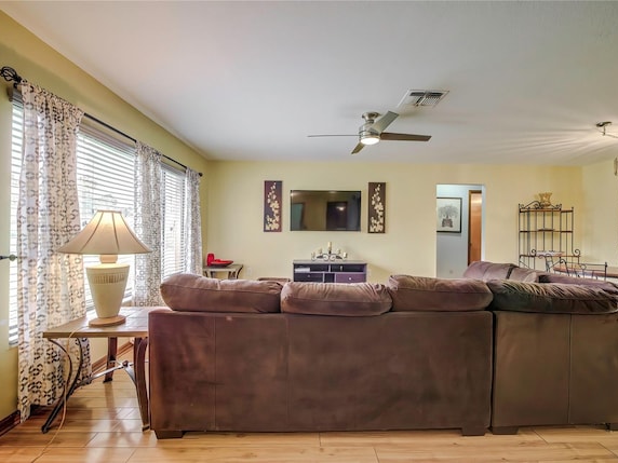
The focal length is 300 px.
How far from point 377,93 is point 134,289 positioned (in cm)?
296

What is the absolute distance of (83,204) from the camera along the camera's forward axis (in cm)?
240

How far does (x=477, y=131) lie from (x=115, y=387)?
4.40m

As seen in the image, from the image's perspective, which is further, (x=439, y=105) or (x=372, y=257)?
(x=372, y=257)

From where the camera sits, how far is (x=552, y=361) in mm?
1715

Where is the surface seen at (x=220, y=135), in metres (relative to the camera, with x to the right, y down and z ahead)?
(-1.13, -1.24, 3.90)

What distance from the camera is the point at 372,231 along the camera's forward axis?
5378mm

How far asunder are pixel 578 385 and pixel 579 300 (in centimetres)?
50

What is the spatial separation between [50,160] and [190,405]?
1.73 metres

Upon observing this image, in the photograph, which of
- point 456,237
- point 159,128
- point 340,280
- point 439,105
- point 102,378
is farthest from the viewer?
point 456,237

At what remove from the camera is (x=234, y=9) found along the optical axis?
170 centimetres

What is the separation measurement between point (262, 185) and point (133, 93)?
9.00 feet

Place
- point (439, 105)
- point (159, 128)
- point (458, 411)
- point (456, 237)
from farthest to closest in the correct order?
1. point (456, 237)
2. point (159, 128)
3. point (439, 105)
4. point (458, 411)

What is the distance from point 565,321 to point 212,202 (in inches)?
193

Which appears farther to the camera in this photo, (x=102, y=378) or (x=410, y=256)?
(x=410, y=256)

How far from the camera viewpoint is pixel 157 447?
5.39 feet

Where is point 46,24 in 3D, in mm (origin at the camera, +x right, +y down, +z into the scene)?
(-1592, -1262, 1857)

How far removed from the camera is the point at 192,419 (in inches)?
66.2

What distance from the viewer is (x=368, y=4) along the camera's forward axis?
1.65 m

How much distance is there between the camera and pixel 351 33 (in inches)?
74.4

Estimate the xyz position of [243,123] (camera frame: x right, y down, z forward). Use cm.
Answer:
(-74, -123, 346)

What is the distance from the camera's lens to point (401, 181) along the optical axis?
17.7 feet

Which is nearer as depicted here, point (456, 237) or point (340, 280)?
point (340, 280)
